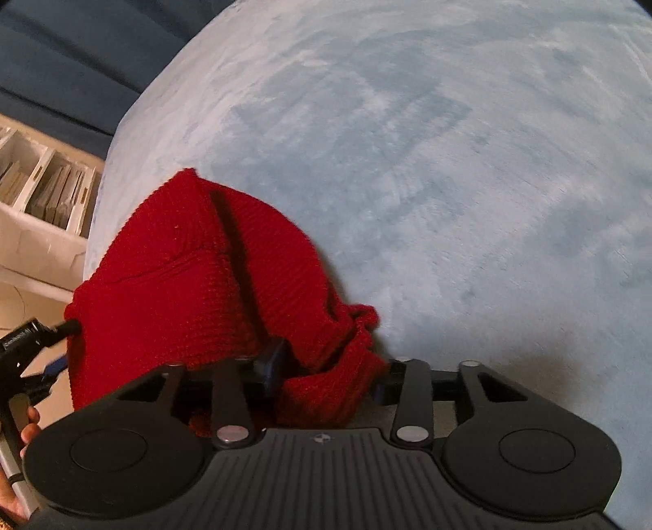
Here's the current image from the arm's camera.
Question: Can you tell if the red knit garment near (195, 285) is more than 34 centimetres away from the camera? Reply YES or NO.
Answer: NO

Question: the spot at pixel (287, 37) vs the spot at pixel (293, 164), which is further away
Answer: the spot at pixel (287, 37)

Question: What's the z-distance of the spot at pixel (230, 44) from the camera?
Answer: 51.9 centimetres

Question: Distance from camera to the spot at pixel (411, 339): does it exceed 8 centimetres? Reply YES or NO.
Answer: YES

Question: the depth at the spot at pixel (135, 100)?
Answer: 91.8 centimetres

Question: I'm trying to figure out if the spot at pixel (216, 60) or the spot at pixel (373, 283) is closer to the camera. Which?
Answer: the spot at pixel (373, 283)

